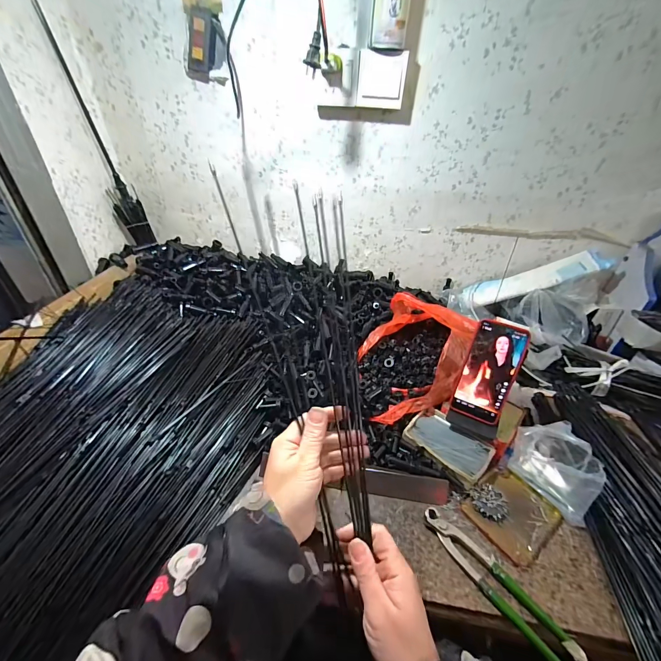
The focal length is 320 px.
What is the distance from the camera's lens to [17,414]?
1.546ft

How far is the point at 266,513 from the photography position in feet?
0.827

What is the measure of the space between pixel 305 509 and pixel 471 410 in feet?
1.233

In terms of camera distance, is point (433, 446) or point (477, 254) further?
point (477, 254)

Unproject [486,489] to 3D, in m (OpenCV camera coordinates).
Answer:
(0.241, 0.245, 0.497)

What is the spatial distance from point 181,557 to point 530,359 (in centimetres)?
71.1

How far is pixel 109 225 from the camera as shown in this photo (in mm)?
822

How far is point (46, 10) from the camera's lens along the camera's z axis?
621mm

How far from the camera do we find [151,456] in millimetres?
491

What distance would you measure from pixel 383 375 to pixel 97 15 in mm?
925

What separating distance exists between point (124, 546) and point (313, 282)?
2.031 feet

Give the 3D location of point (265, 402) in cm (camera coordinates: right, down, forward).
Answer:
(-11.6, 12.9, 58.1)

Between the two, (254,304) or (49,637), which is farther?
(254,304)

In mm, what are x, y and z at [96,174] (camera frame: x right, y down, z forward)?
(-556, -370, 765)

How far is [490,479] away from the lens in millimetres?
531

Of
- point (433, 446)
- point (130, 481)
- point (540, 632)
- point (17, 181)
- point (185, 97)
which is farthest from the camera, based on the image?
point (185, 97)

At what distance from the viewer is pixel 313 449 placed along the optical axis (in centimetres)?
29.2

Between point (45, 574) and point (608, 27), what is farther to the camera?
point (608, 27)

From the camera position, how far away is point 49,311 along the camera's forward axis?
62.3 cm

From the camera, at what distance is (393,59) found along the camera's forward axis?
1.918 ft

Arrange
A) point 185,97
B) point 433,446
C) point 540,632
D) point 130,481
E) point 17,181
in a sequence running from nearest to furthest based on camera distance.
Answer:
1. point 540,632
2. point 130,481
3. point 433,446
4. point 17,181
5. point 185,97

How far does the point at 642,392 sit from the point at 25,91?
1281mm

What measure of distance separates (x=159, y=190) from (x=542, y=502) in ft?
3.502
